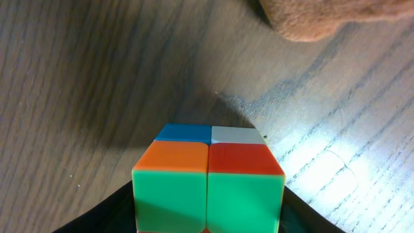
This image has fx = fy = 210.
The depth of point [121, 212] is 0.064 meters.
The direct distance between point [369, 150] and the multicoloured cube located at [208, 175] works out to 0.099 meters.
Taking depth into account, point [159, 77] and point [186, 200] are 0.064 meters apart.
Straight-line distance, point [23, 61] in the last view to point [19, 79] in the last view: 0.011 meters.
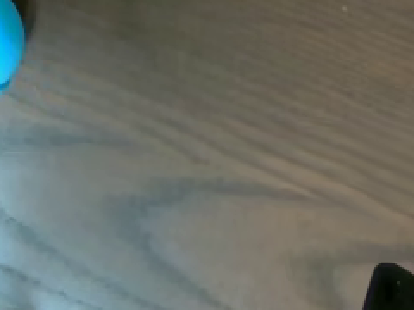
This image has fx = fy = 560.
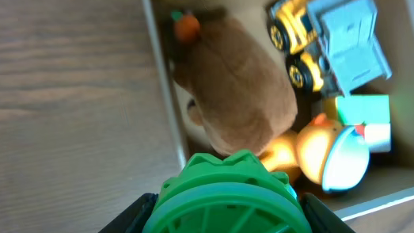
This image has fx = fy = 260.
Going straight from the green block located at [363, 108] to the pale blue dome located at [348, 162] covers 0.064 meters.
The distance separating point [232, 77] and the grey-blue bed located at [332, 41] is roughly 0.086 meters.
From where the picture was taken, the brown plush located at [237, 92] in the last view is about 0.167 meters away.
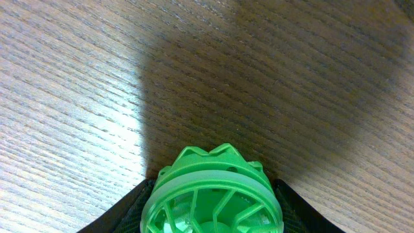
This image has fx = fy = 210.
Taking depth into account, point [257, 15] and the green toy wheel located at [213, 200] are 0.064 meters apart.
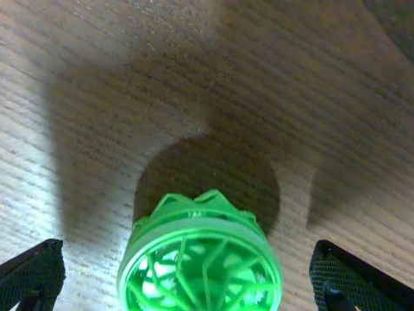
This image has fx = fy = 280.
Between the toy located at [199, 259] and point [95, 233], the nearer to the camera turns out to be the toy located at [199, 259].
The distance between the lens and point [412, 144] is 0.102 meters.
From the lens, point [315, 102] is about 0.094 meters away.
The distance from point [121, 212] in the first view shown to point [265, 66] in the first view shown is 0.088 meters.
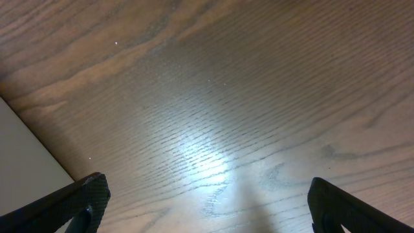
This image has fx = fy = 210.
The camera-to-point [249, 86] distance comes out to 0.222 meters.
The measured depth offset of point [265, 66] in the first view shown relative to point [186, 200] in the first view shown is 0.034 meters.
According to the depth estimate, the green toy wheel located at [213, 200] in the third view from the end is 0.071 meters from the camera.
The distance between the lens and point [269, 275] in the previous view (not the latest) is 0.084 meters.
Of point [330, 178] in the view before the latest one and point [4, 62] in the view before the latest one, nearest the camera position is point [4, 62] in the view before the latest one.
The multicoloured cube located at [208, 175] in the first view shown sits 0.068 meters from the camera.
